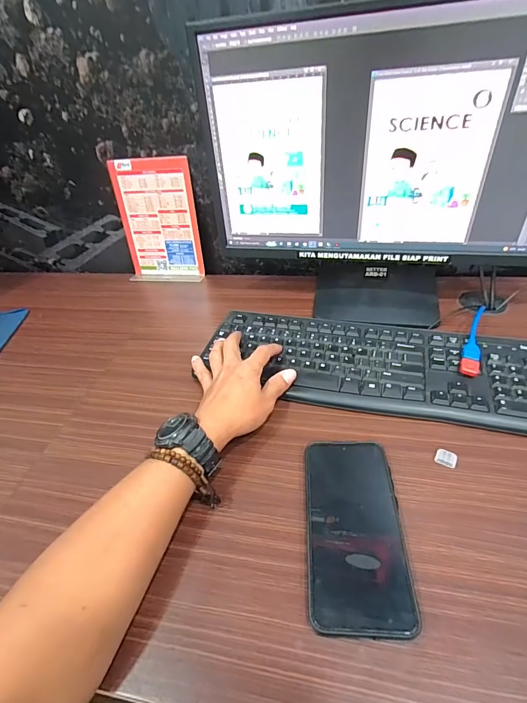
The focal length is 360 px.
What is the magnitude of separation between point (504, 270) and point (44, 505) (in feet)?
2.558

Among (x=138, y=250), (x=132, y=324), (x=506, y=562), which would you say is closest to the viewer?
(x=506, y=562)

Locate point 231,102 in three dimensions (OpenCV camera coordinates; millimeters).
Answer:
(-41, -322, 464)

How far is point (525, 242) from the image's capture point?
0.480 metres

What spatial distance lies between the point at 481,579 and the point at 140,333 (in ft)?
1.686

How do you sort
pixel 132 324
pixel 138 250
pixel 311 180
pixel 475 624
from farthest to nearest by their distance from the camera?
1. pixel 138 250
2. pixel 132 324
3. pixel 311 180
4. pixel 475 624

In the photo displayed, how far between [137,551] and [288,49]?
0.536 metres

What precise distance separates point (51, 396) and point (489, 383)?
1.826 ft

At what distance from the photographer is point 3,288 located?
2.470ft

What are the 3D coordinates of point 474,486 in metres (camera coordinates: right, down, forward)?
(0.199, 0.127, 0.341)

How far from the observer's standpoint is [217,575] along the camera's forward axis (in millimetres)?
304

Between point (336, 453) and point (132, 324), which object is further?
point (132, 324)

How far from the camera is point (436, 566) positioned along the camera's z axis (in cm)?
29.5

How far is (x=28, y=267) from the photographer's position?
834mm

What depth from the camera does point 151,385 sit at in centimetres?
50.0

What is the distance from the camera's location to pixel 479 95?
401 mm

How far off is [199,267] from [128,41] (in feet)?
1.149

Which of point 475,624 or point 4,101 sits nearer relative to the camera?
point 475,624

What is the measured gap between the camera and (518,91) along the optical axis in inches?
15.35

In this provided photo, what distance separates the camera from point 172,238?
690mm

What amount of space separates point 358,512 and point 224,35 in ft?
1.774

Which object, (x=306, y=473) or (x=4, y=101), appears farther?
(x=4, y=101)

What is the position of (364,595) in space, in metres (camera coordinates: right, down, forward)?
(0.076, 0.184, 0.273)
